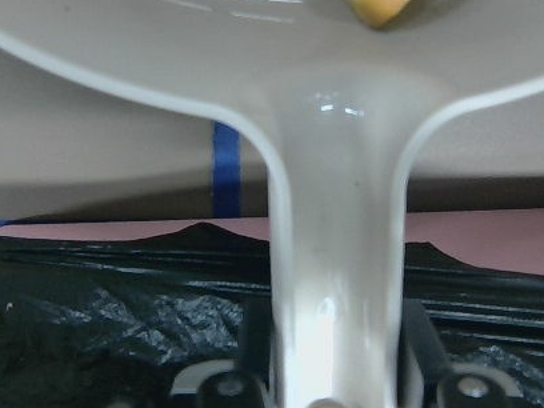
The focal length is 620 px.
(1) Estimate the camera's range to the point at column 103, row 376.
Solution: 17.5 centimeters
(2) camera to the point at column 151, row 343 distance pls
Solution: 18.5 centimeters
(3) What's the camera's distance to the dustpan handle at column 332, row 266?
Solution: 14.4 centimeters
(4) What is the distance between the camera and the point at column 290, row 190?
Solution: 14.0 centimeters
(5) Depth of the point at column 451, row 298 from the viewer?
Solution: 20.0 centimeters
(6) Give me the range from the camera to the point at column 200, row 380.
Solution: 11.2 centimeters
